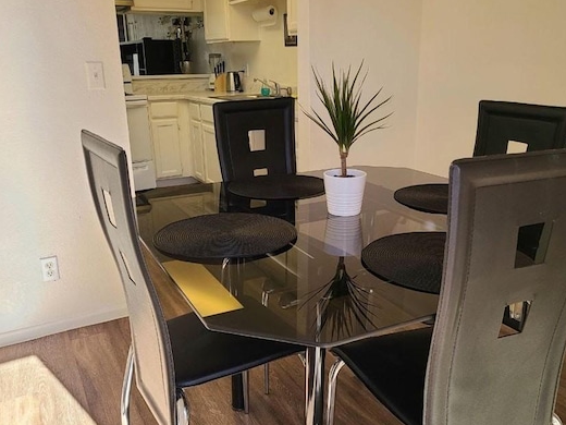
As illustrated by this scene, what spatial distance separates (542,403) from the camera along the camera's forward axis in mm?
1075

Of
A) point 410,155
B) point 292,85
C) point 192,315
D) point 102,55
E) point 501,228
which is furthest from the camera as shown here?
point 292,85

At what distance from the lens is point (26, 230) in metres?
2.22

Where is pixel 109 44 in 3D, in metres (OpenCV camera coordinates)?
(-0.76, -0.73, 2.19)

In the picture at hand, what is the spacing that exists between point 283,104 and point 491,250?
5.00ft

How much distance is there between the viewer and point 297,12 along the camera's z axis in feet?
9.13

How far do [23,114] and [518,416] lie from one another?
205 centimetres

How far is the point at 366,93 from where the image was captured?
299 cm

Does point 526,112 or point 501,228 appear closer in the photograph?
point 501,228

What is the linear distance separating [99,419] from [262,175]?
1099mm

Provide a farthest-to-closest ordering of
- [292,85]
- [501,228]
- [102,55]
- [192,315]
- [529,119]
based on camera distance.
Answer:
[292,85]
[102,55]
[529,119]
[192,315]
[501,228]

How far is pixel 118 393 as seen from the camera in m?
1.94

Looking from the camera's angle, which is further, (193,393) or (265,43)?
(265,43)

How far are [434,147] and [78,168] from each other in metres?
2.01

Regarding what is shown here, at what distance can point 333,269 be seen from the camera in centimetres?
123

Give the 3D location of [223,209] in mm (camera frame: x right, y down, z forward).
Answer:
(-198, -9, 1690)

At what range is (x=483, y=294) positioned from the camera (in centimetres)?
86

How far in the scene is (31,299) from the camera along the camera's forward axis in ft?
7.58

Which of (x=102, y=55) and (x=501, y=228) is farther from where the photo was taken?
(x=102, y=55)

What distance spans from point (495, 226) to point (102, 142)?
0.77 metres

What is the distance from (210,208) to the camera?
1711 mm

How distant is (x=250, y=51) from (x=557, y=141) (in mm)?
3594

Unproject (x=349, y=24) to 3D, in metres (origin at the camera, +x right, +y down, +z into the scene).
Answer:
(0.37, -1.04, 2.81)
